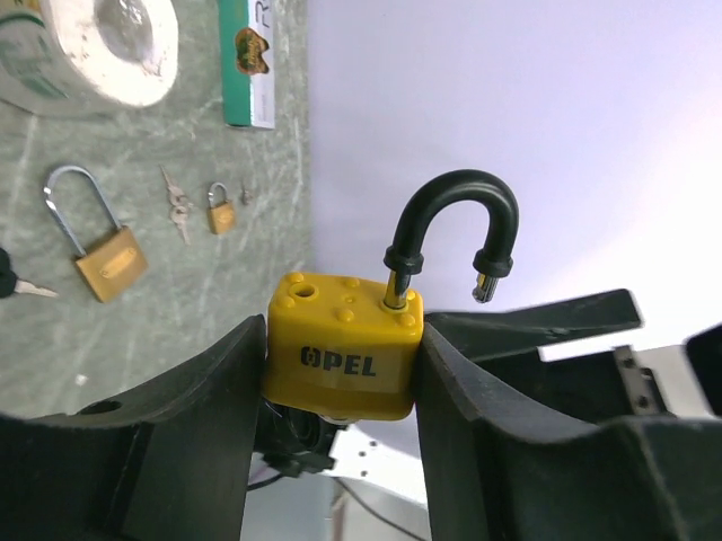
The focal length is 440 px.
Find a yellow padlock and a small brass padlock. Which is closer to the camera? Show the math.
Yellow padlock: at (342, 349), depth ≈ 12.3 cm
Small brass padlock: at (114, 264), depth ≈ 38.3 cm
Comparison: 12.3 < 38.3
Answer: yellow padlock
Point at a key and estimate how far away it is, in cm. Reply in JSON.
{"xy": [178, 214], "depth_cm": 46.3}
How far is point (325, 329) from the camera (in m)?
0.121
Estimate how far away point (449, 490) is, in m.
0.074
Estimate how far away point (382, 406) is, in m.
0.130
